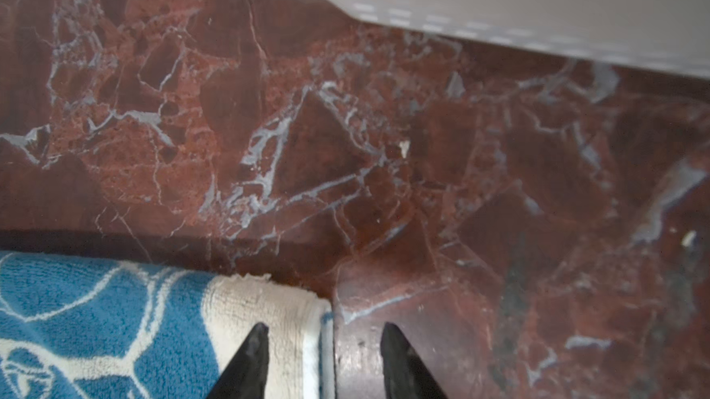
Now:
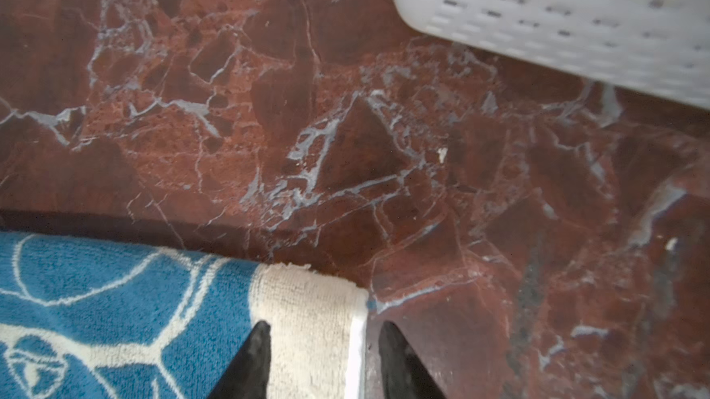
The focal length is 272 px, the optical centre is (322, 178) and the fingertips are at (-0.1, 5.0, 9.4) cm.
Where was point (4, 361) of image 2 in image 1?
[1, 371]
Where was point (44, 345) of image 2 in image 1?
[32, 357]
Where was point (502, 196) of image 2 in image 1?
[476, 191]
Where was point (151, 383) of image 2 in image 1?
[127, 394]
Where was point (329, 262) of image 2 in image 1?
[292, 271]
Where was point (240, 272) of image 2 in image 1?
[193, 286]
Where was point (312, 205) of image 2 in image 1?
[270, 211]
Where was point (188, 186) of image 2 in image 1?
[148, 198]
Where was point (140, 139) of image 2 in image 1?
[101, 153]
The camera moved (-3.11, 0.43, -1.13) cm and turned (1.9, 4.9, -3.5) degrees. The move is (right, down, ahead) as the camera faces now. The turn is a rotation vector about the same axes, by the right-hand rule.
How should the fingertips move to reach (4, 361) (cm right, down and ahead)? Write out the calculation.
In image 1: (1, 371)
Lens distortion: small
Corrected for the turn = (1, 371) rotated by (-1.9, -4.9, 3.5) degrees = (-85, 386)
Disparity in x = -85 − 4 = -89 px
Pixels from centre = -85 − 322 = -407 px
Depth = (focal length × move right − pixels from centre × move ahead) / disparity = (272 × (-3.11) − (-407) × (-1.13)) / (-89) = (-845.92 − 459.91) / (-89) = -1305.83 / (-89) = 14.7 cm
Right of the camera ≈ -17.3 cm
Down from the camera ≈ 9.3 cm
From the fingertips = (right, down, depth) − fingertips = (-17.3, 9.3, 14.7) − (-0.1, 5.0, 9.4) = (-17.2, 4.3, 5.3) cm
Between the fingers? no
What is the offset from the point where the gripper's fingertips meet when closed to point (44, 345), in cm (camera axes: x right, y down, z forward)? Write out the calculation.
In image 1: (32, 357)
Lens distortion: small
Corrected for the turn = (32, 357) rotated by (-1.9, -4.9, 3.5) degrees = (-44, 369)
Disparity in x = -44 − 44 = -88 px
Pixels from centre = -44 − 322 = -366 px
Depth = (focal length × move right − pixels from centre × move ahead) / disparity = (272 × (-3.11) − (-366) × (-1.13)) / (-88) = (-845.92 − 413.58) / (-88) = -1259.5 / (-88) = 14.3 cm
Right of the camera ≈ -14.7 cm
Down from the camera ≈ 8.3 cm
From the fingertips = (right, down, depth) − fingertips = (-14.7, 8.3, 14.3) − (-0.1, 5.0, 9.4) = (-14.6, 3.3, 4.9) cm
Between the fingers? no
